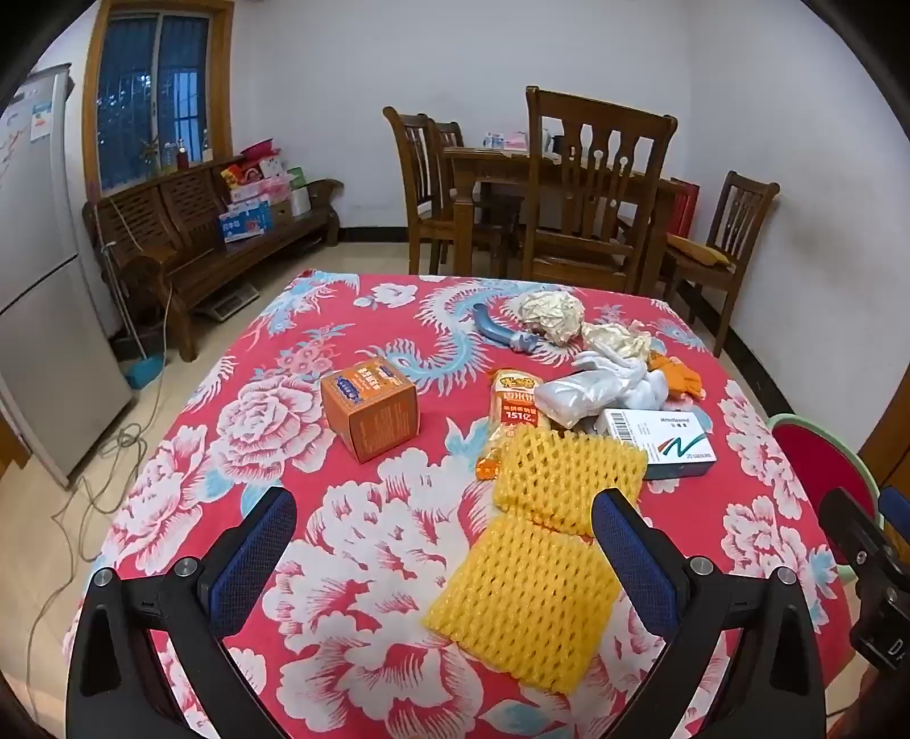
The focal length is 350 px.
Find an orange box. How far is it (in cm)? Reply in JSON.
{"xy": [368, 398], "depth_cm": 20.7}
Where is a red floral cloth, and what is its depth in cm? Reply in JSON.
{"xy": [336, 650], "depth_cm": 12.9}
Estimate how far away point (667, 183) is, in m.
0.830
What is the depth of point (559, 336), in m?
0.332
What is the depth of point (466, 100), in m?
1.737
